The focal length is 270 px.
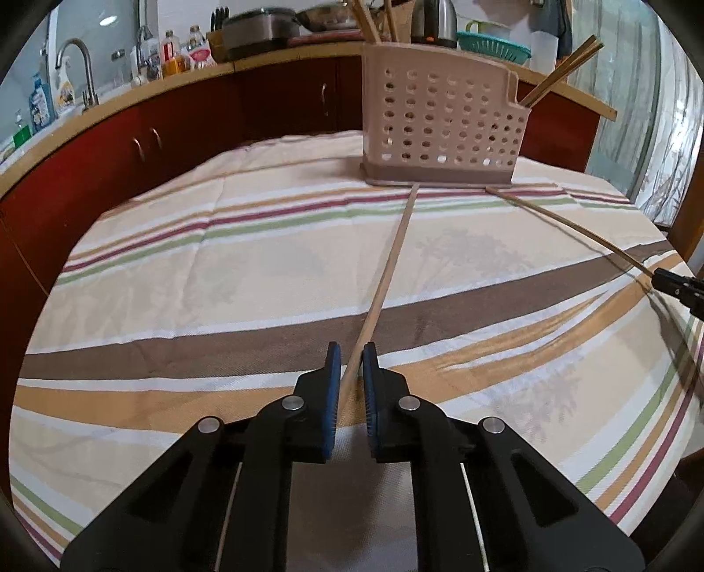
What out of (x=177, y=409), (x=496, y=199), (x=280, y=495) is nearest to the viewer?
(x=280, y=495)

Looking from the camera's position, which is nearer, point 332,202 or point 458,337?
point 458,337

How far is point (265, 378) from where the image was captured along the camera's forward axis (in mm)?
127

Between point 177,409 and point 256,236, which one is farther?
point 256,236

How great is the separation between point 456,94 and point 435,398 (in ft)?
0.799

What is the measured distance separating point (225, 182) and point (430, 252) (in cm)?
25.1

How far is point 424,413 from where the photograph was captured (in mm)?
69

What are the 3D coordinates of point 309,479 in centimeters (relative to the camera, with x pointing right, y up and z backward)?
(-1.9, -8.4, -9.4)

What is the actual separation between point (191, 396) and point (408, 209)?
214 millimetres

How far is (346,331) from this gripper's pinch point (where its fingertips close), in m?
0.019

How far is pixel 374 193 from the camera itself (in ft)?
0.823

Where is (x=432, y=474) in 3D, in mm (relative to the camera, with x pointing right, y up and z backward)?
(17, -42, -47)

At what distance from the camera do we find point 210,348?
0.137 meters

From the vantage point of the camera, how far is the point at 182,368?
0.417 ft

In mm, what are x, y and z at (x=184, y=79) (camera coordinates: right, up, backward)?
(-444, 538, -454)

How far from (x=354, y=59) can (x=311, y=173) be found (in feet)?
1.685

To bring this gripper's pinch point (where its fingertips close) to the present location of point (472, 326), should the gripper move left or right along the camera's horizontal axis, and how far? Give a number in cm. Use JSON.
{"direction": "right", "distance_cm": 7.0}

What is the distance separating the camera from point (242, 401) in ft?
0.386

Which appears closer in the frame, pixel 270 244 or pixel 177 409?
pixel 177 409

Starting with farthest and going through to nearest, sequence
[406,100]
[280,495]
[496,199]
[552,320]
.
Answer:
1. [496,199]
2. [406,100]
3. [552,320]
4. [280,495]

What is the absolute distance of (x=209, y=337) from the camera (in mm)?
142

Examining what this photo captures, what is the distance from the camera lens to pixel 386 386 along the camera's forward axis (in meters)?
0.086

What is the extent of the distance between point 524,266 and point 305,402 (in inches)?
7.43

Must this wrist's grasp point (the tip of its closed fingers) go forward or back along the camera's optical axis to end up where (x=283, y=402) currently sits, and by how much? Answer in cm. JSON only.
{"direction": "back", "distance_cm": 5.7}

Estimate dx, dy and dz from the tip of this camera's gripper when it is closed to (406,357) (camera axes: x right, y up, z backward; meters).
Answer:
(0.028, -0.003, -0.005)

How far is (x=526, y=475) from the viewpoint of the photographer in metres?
0.044

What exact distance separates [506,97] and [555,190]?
0.168 meters
